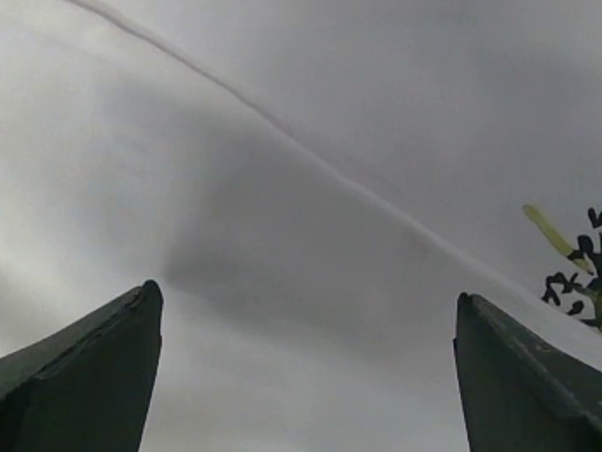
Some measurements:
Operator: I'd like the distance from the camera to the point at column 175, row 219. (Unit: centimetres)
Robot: 16.3 cm.
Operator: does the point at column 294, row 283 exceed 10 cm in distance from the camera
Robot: Yes.
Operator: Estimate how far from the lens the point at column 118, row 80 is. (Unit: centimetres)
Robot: 14.7 cm.
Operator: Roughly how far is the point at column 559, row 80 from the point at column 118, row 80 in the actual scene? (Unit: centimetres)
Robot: 9.6 cm.
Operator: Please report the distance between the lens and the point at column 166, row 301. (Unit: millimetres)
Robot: 175 mm.
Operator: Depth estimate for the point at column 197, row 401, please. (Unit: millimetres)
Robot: 191 mm.
